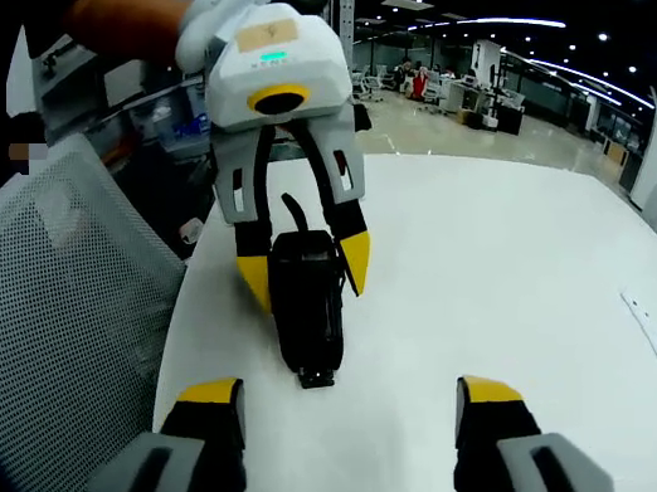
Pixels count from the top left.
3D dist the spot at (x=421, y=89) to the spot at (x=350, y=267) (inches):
222.9
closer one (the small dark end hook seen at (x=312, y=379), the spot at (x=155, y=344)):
small dark end hook seen at (x=312, y=379)
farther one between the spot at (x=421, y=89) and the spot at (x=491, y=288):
spot at (x=421, y=89)
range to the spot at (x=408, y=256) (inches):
11.2
